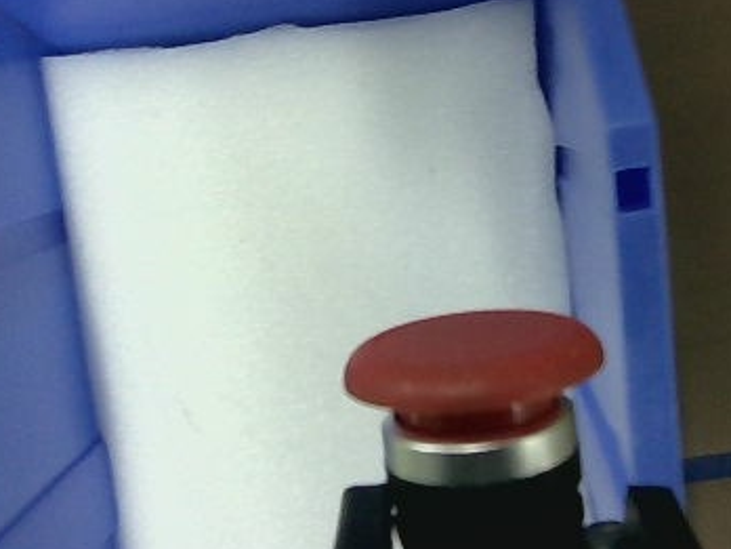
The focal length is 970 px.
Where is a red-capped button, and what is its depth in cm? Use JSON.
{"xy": [463, 377], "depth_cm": 15.0}
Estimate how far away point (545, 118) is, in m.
0.333
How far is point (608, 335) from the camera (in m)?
0.256
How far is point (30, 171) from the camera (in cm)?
32.0
